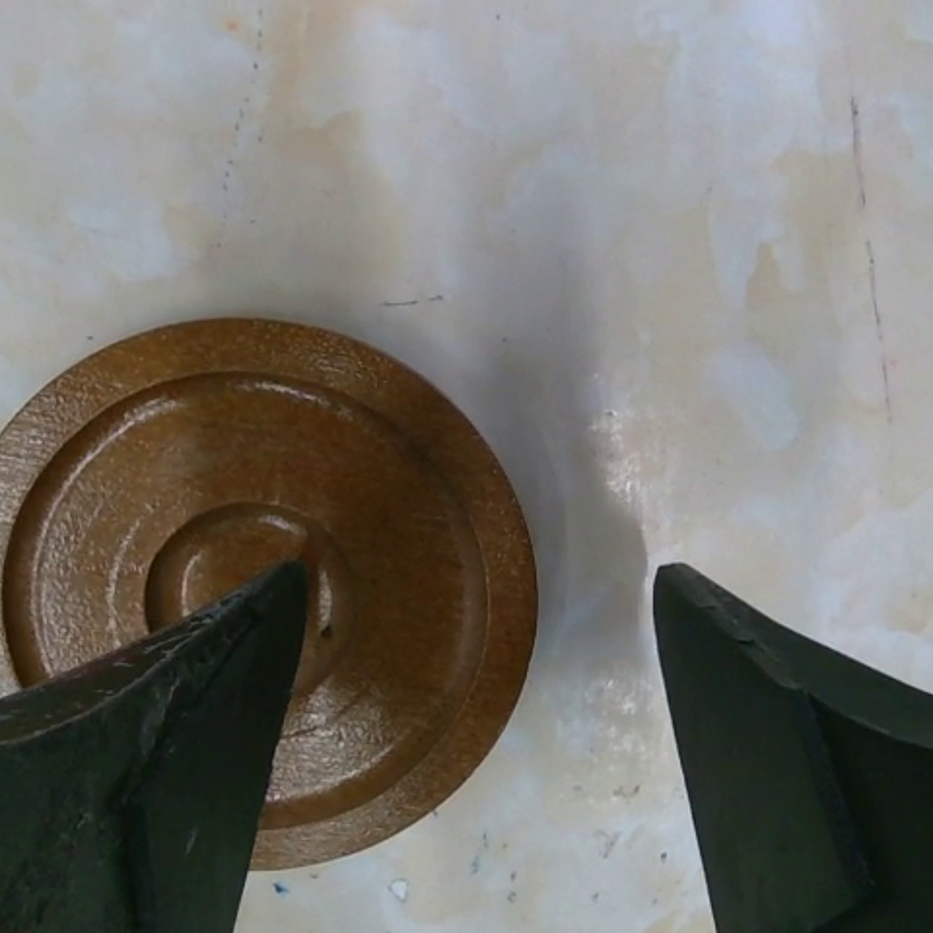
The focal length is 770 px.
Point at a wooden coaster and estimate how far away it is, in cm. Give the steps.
Position in the image: (207, 451)
Endpoints: (12, 423), (505, 723)
Span in the image = √((505 − 12)² + (723 − 423)²) = 577 px
Actual span ≈ 11.0 cm
Distance = focal length × actual span / span in the image = 770 × 11.0 / 577 = 14.7 cm
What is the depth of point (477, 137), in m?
0.15
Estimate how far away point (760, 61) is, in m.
0.15
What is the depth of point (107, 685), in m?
0.08
